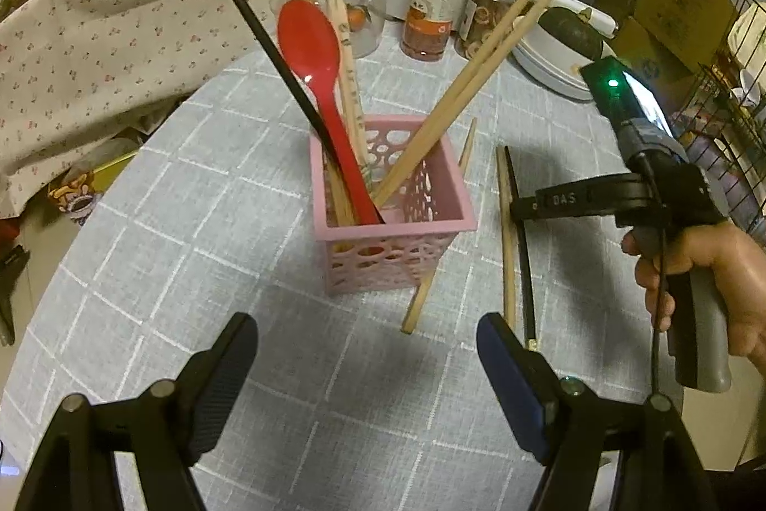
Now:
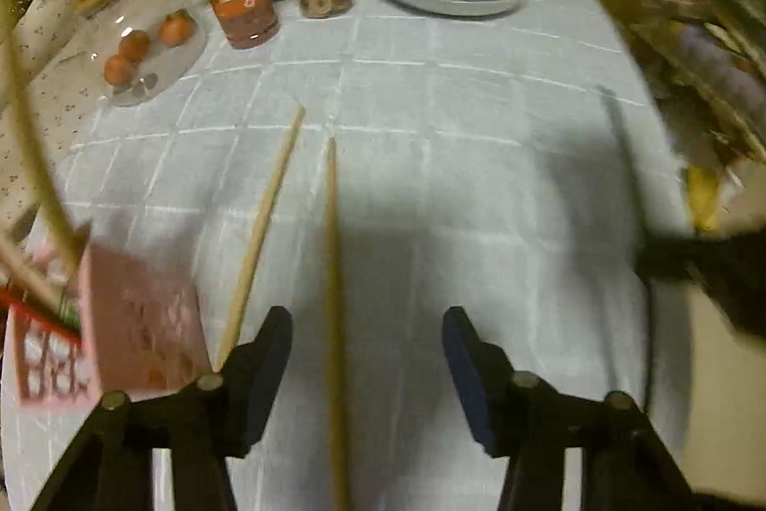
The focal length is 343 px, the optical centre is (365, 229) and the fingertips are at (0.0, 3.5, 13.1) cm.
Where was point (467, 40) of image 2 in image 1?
[567, 113]
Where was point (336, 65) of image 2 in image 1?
[493, 99]
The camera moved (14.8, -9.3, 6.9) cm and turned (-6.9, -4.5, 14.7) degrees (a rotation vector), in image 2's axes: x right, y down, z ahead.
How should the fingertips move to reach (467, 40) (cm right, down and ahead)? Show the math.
Same point in image 1: (567, 113)
Lens distortion: too large to triangulate
Estimated depth ≈ 25.6 cm
Right of the camera ≈ 8.9 cm
Down from the camera ≈ -16.4 cm
Offset = (right, down, depth) − fingertips = (8.9, -16.4, 25.6) − (0.0, 3.5, 13.1) = (8.9, -19.9, 12.5) cm
Would closing now pinch that exact spot? no
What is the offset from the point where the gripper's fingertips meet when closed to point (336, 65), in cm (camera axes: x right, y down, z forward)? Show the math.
Same point in image 1: (493, 99)
Lens distortion: too large to triangulate
Estimated depth ≈ 25.5 cm
Right of the camera ≈ -2.4 cm
Down from the camera ≈ -13.3 cm
Offset = (right, down, depth) − fingertips = (-2.4, -13.3, 25.5) − (0.0, 3.5, 13.1) = (-2.4, -16.8, 12.4) cm
Would closing now pinch that exact spot? no
